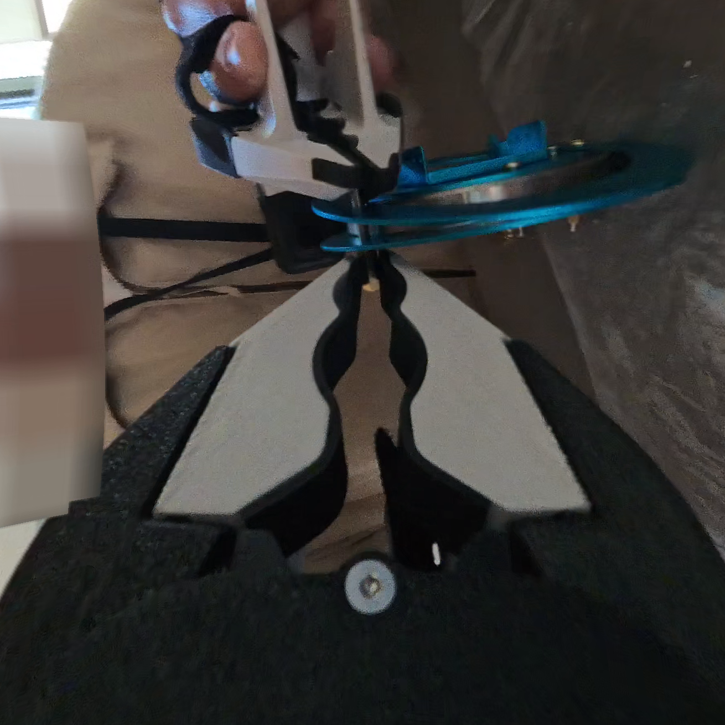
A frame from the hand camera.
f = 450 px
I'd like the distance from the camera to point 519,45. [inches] I'd estimate 7.4in.
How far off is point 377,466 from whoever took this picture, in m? Its depth is about 0.346m.
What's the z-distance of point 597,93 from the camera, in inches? I'd estimate 6.2in.
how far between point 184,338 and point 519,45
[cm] roughly 29.6cm
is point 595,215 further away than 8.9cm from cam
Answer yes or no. Yes.
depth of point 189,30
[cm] 16.4cm, roughly.
